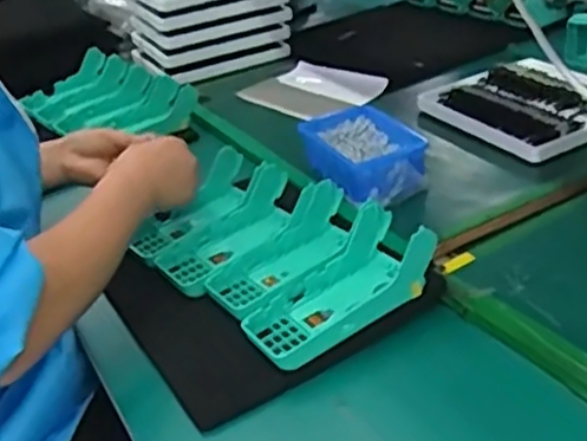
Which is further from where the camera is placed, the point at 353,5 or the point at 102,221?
the point at 353,5

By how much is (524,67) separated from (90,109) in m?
0.639

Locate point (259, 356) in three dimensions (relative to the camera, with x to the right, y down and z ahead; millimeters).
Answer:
(-29, 116, 645)

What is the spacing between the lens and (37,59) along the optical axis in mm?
1197

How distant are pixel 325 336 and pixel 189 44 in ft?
2.323

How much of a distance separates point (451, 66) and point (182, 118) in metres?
0.411

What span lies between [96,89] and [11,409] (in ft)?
2.246

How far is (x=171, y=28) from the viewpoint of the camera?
117.0 cm

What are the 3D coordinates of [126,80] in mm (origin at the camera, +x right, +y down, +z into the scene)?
(-268, -224, 1220)

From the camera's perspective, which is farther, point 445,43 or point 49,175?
point 445,43

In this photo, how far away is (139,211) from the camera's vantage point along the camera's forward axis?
679 millimetres

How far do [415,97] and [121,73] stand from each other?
1.671ft

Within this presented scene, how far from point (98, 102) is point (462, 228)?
65.3 centimetres

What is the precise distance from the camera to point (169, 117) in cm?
110.1

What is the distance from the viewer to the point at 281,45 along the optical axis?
1.280 m

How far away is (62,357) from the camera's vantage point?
711 mm

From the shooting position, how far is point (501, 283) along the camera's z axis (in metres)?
0.668

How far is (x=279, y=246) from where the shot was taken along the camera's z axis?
75.2 cm

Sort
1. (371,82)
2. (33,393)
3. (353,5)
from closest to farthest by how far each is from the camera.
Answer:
(33,393) < (371,82) < (353,5)

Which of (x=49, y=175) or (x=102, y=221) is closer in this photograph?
(x=102, y=221)

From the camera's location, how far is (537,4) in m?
1.282

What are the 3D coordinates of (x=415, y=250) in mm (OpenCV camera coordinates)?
(102, 25, 635)

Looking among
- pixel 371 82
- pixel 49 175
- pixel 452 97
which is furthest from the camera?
pixel 371 82
